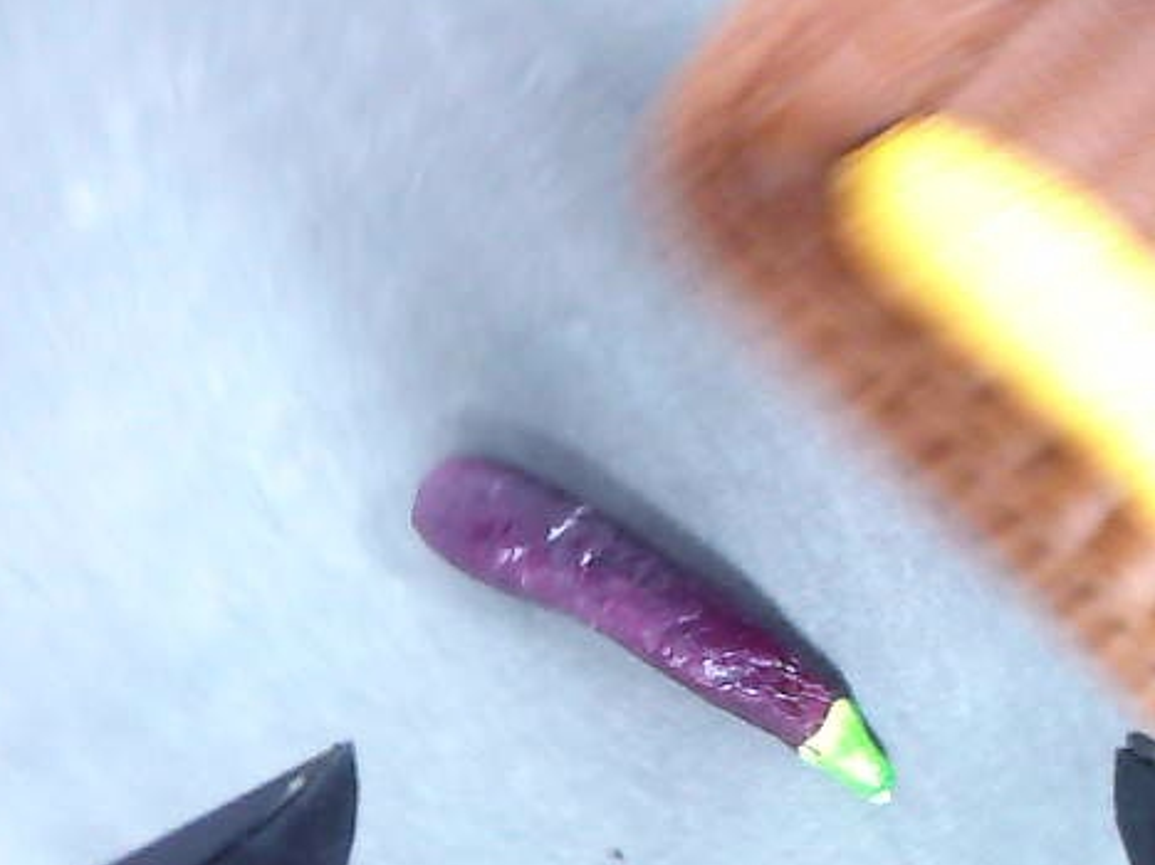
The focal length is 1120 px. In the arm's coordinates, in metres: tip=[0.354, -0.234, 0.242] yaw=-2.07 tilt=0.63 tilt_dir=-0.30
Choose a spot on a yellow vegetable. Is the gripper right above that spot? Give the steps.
Yellow vegetable: pixel (1096, 337)
Where the gripper would land: (850, 821)
Offset right in the picture ≈ 0.069 m
Offset up in the picture ≈ 0.110 m
Picture right, in the arm's axes = (cos(yaw), sin(yaw)) = (cos(-2.07), sin(-2.07)) = (-0.479, -0.878)
Picture up, in the arm's axes = (-sin(yaw), cos(yaw)) = (0.878, -0.479)
Move = offset right × picture right + offset up × picture up = 0.069 × (-0.479, -0.878) + 0.110 × (0.878, -0.479) = (0.064, -0.113) m
Goal = tip + move = (0.354, -0.234) + (0.064, -0.113) = (0.418, -0.347) m
Distance to move = √(0.064² + (-0.113)²) = 0.130 m
Lined up (within 0.02 m)? 0.130 ≥ 0.02, so no
